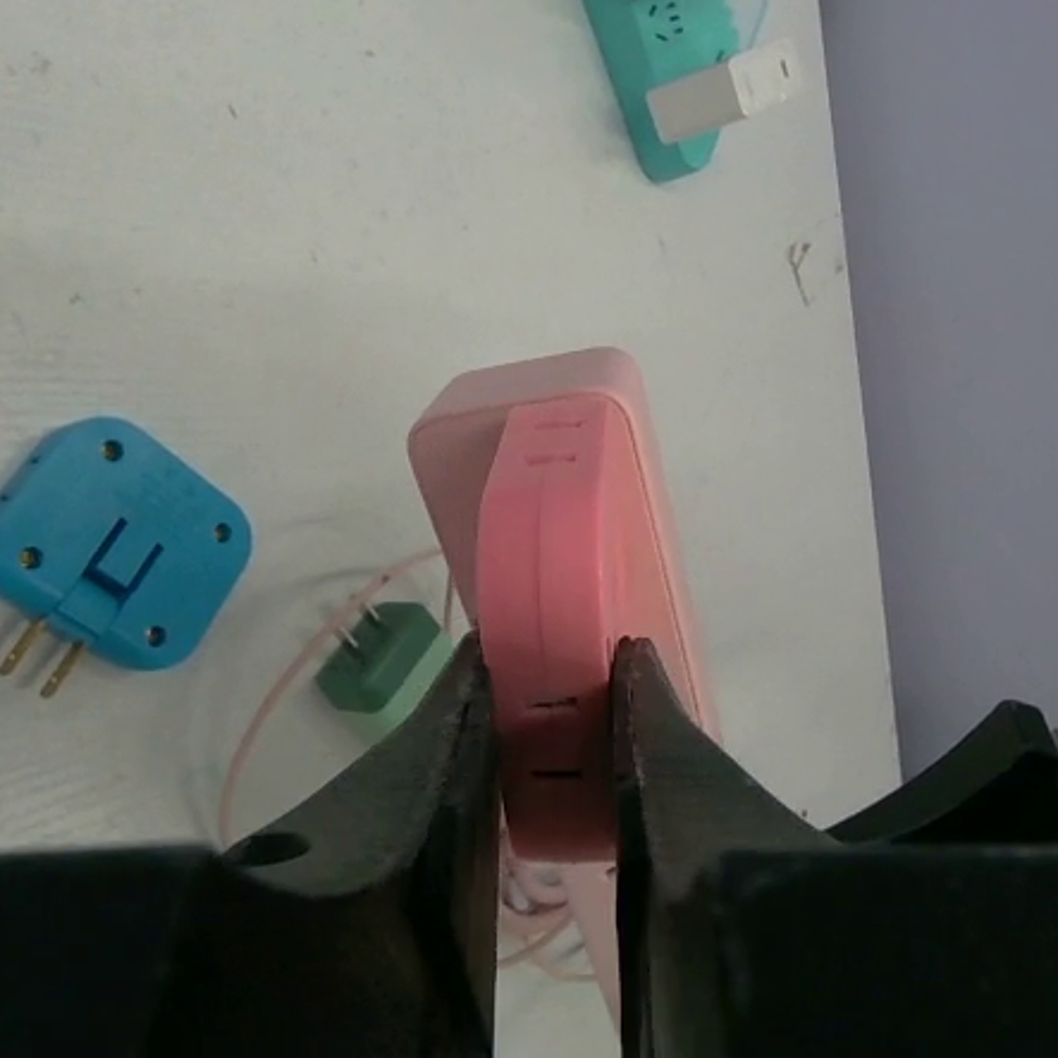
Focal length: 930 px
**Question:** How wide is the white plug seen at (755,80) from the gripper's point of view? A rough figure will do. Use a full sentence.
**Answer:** To grasp the white plug seen at (755,80), the gripper must open about 3 centimeters.

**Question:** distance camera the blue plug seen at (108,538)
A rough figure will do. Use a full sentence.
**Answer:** The z-distance from the camera to the blue plug seen at (108,538) is 26 centimeters.

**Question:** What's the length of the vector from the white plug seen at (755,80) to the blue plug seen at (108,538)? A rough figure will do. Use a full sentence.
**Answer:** Between the white plug seen at (755,80) and the blue plug seen at (108,538), the distance is 35 centimeters.

